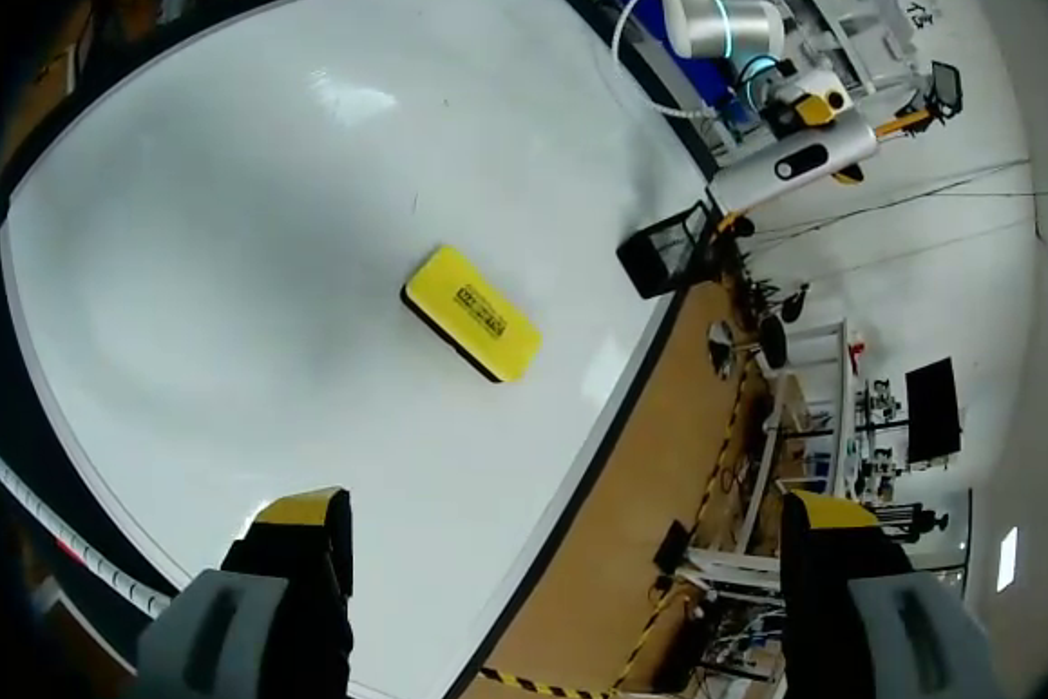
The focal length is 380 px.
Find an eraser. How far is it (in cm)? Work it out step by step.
Position in the image: (471, 312)
Edges: (419, 264), (528, 370)
Apparent size = √((528 - 419)² + (370 - 264)²) = 152 px
True size ≈ 11.3 cm
Distance = focal length · true size / apparent size = 380 · 11.3 / 152 = 28.2 cm
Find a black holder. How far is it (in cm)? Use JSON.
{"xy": [674, 248], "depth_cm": 39.5}
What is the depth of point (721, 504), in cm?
193.1
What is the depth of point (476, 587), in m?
0.245
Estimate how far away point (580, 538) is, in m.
1.274
